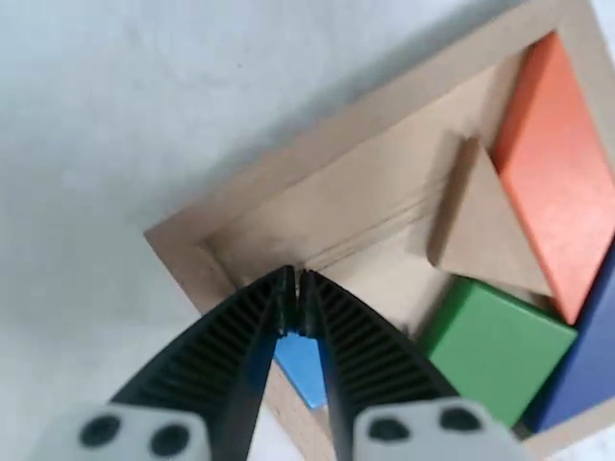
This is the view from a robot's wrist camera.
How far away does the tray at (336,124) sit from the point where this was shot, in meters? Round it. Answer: 0.11m
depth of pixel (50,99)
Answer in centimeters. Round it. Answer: 11cm
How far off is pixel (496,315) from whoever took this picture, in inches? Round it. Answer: 5in
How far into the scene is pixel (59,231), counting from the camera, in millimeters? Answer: 114mm
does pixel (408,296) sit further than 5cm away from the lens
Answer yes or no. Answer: yes
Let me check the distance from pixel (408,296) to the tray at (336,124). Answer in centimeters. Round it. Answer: 5cm
